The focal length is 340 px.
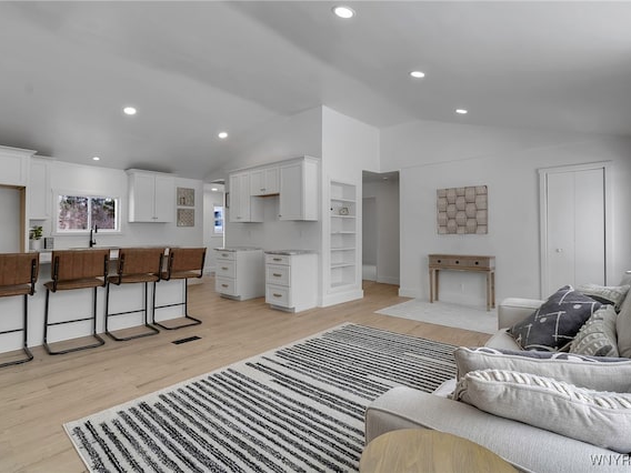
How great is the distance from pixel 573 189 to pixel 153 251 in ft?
18.0

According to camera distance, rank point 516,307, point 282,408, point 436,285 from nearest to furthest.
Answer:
point 282,408, point 516,307, point 436,285

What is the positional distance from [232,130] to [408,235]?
3.72 meters

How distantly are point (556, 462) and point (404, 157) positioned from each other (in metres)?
5.87

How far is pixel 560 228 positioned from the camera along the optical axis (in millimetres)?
4874

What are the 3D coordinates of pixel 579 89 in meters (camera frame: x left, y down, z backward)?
(-2.27, -1.27, -3.07)

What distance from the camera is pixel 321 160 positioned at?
17.9 feet

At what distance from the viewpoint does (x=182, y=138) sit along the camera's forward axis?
6.16 m

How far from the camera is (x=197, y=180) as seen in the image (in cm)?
804

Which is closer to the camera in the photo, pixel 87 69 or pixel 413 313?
pixel 87 69

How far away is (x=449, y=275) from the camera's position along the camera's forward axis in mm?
5822

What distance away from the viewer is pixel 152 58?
3960 mm

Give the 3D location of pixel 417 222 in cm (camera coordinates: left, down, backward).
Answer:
(-179, -25, -619)

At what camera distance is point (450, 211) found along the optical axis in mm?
5794

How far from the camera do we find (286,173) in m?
5.54

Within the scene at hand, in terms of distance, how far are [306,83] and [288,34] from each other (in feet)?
4.17

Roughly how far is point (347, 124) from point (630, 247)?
4173mm

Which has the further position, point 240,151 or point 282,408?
point 240,151

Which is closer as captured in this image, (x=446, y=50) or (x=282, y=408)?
(x=282, y=408)

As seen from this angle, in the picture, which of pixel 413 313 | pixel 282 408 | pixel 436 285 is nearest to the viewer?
pixel 282 408

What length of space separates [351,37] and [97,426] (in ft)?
11.3

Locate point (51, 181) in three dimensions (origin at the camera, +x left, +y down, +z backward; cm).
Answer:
(467, -97, -586)

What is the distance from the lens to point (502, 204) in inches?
210
